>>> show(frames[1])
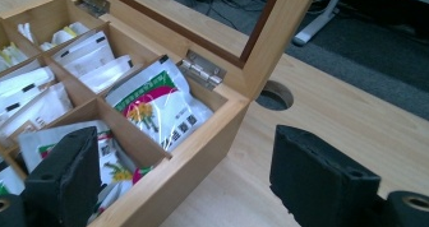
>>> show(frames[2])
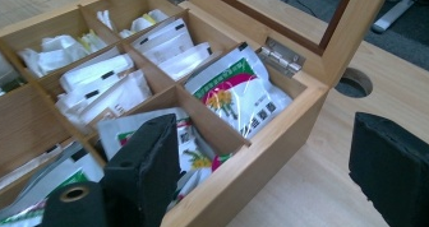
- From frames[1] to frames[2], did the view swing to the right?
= no
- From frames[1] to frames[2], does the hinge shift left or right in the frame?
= right
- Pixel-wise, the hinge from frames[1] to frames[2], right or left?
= right
